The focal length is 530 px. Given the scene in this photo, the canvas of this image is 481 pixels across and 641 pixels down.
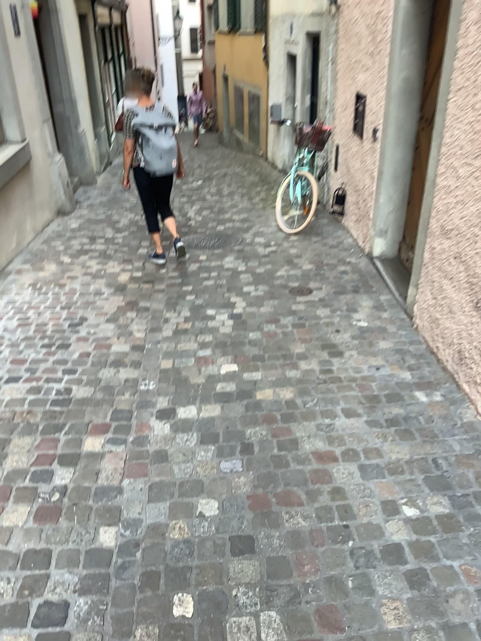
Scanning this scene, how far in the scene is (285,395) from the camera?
9.35ft

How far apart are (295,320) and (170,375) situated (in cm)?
110

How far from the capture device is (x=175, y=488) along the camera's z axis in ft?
7.21

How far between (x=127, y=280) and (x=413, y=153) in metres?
2.59

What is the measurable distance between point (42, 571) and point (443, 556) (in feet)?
4.45

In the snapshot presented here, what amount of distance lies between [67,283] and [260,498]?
3224 millimetres

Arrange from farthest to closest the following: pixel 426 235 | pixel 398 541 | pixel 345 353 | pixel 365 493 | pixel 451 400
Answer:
pixel 345 353
pixel 426 235
pixel 451 400
pixel 365 493
pixel 398 541

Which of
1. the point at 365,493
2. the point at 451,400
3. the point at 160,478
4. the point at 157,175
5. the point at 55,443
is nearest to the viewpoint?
the point at 365,493

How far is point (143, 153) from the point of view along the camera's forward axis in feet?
14.6

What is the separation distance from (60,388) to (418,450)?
6.27ft

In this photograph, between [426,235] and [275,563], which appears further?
[426,235]

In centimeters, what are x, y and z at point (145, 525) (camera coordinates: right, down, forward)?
(-35, 80, 200)

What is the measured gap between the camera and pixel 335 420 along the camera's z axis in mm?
2592

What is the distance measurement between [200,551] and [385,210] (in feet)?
10.1

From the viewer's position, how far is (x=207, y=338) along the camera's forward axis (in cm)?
360

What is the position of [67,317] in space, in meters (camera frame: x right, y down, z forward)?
(-1.28, 0.03, 3.95)

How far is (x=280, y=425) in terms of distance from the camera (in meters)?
2.59

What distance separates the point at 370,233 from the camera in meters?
4.34

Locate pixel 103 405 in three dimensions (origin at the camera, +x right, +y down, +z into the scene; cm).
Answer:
(-72, 49, 282)

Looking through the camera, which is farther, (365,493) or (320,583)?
(365,493)

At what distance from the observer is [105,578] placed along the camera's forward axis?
179 centimetres

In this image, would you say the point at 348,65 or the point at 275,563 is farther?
the point at 348,65

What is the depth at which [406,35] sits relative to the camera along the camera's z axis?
3594 mm
